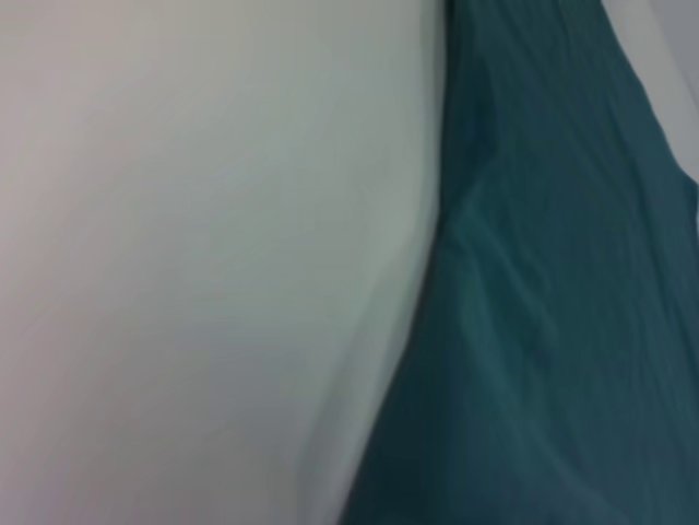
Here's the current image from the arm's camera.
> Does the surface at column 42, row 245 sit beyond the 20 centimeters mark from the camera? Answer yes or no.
no
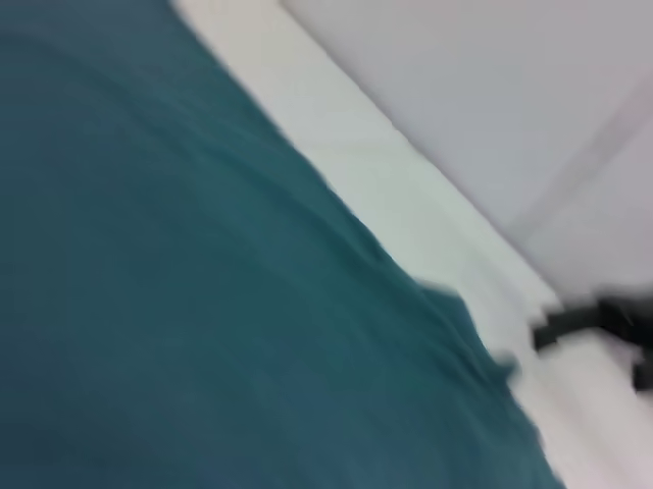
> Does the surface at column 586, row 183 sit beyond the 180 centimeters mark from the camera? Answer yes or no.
no
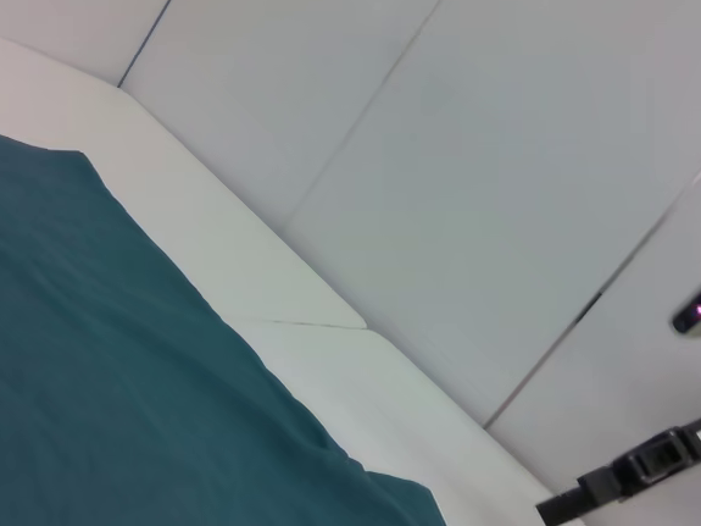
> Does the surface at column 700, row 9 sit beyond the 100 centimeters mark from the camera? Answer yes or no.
no
